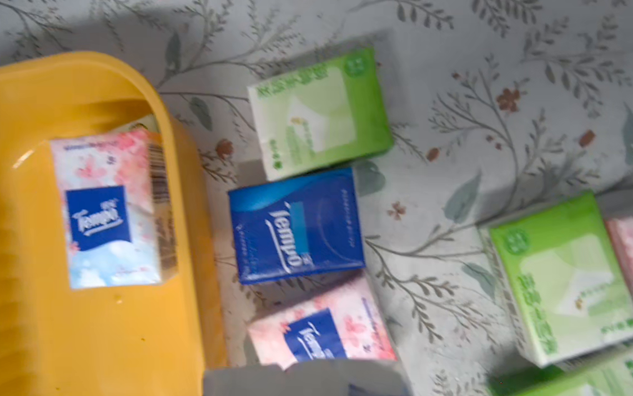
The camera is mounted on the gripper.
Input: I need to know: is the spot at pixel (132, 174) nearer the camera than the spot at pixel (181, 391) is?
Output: yep
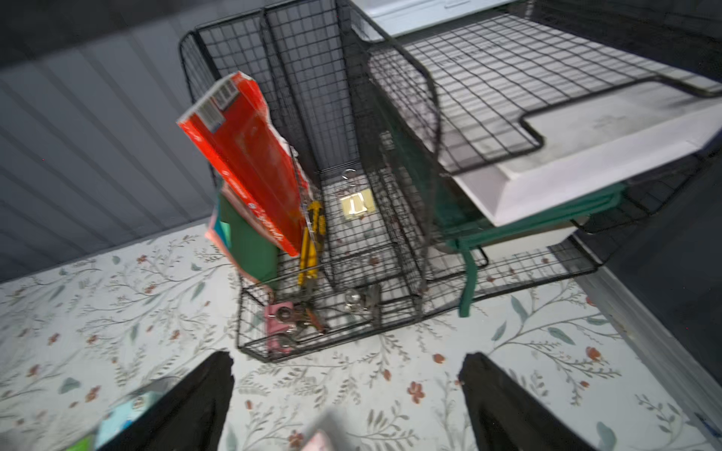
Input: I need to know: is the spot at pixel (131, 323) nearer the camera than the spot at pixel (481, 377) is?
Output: nope
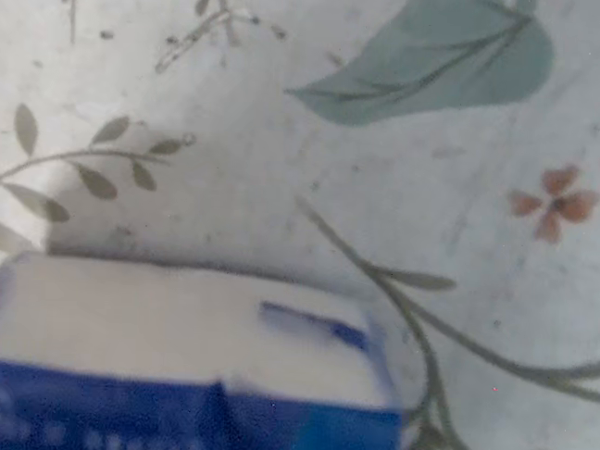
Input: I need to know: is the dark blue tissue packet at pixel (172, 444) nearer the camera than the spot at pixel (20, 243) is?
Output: yep
